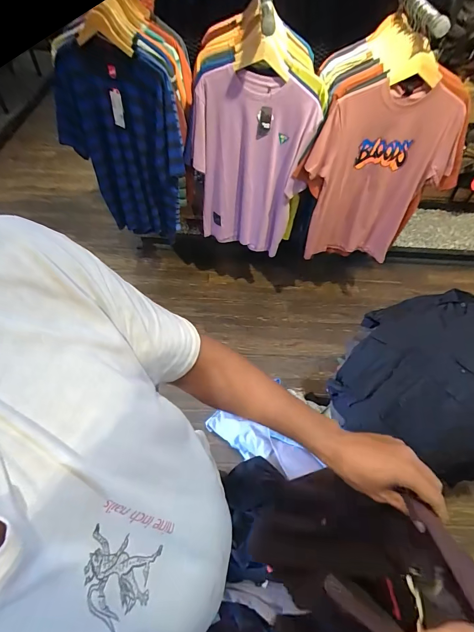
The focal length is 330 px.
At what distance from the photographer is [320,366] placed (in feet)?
5.484

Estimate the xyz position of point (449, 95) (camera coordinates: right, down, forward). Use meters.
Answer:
(0.634, -0.658, 0.982)

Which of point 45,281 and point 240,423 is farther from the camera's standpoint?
point 240,423

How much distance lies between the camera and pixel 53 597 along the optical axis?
215mm

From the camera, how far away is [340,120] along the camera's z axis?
1061mm

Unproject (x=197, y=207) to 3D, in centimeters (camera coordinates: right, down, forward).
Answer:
(-20.7, -57.6, 174.9)

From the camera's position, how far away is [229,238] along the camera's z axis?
63.68 inches

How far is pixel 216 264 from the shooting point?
2.011m

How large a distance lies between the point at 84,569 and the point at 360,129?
1274 millimetres

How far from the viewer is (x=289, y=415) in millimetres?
442

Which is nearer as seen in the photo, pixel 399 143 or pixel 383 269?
pixel 399 143

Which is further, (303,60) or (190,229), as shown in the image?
(190,229)

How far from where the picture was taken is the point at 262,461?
48.66 inches

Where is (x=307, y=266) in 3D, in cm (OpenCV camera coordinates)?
(40.5, -28.6, 190.4)

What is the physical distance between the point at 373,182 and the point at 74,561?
1411 mm

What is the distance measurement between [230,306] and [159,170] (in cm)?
79.6

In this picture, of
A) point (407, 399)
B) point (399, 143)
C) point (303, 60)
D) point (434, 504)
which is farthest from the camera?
point (303, 60)

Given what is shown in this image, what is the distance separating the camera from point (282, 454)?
1259mm

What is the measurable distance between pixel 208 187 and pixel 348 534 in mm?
1425

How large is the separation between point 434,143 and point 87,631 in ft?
4.629

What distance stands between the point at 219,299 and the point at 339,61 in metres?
1.203

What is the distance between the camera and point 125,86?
1.262 metres

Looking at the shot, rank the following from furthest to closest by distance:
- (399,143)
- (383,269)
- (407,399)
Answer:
(383,269) > (399,143) > (407,399)
